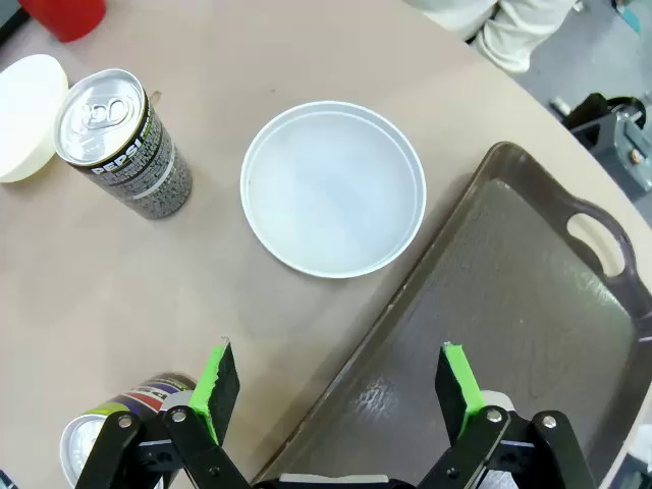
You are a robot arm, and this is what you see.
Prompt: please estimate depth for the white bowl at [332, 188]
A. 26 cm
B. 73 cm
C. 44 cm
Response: A.

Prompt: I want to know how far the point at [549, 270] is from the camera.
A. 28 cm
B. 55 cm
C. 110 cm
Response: A.

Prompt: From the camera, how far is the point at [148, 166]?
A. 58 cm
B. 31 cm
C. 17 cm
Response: C.

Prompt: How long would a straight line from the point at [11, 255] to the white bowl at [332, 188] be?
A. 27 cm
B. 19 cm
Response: A.

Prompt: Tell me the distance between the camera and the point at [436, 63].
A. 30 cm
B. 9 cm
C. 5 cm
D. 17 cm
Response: A.

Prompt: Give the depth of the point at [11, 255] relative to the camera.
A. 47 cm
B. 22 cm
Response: B.

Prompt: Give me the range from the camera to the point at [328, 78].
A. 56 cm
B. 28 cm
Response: B.

